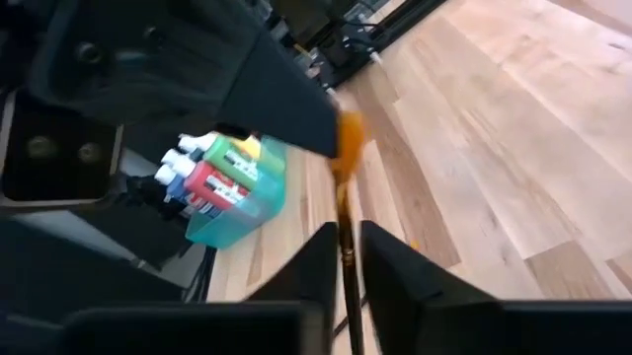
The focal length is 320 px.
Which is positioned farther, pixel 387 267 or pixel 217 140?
pixel 217 140

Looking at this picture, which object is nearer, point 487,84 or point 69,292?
point 487,84

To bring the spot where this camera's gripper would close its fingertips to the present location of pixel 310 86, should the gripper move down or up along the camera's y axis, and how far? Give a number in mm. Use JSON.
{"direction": "up", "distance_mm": 45}

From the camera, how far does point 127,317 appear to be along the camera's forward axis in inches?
1.35

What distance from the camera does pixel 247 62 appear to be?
0.303ft

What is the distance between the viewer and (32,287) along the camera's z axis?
5.946ft

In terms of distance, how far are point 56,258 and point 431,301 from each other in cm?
263.9

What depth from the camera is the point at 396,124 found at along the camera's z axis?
17.85 inches

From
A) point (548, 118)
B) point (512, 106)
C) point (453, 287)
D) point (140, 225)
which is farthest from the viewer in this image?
point (140, 225)

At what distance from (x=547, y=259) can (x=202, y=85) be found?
0.873 ft

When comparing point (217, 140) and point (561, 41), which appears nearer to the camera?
point (561, 41)

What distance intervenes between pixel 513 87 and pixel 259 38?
0.351 m

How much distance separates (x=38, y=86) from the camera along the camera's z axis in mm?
83

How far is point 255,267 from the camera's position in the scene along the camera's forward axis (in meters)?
0.487

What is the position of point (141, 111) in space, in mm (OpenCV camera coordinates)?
(-57, -21, 101)

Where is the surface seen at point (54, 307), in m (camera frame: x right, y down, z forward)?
(-1.538, 0.747, 1.813)

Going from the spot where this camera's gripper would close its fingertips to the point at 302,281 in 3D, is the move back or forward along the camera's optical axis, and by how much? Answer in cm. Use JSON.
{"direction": "back", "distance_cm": 4.5}

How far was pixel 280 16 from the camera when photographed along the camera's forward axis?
1.785 feet

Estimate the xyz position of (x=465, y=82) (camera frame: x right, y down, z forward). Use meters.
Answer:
(0.182, -0.121, 0.405)

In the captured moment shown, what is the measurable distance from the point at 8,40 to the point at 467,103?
0.397 metres

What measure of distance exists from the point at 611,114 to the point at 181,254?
3107 mm

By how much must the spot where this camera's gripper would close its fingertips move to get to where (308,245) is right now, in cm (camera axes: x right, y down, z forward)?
(-1.4, 0.0, -2.4)

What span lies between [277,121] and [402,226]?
279 mm

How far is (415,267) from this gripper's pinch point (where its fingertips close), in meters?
0.039

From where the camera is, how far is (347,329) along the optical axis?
319mm

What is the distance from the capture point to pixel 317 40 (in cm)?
60.5

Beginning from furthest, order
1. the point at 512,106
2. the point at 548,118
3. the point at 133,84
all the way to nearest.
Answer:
the point at 512,106, the point at 548,118, the point at 133,84
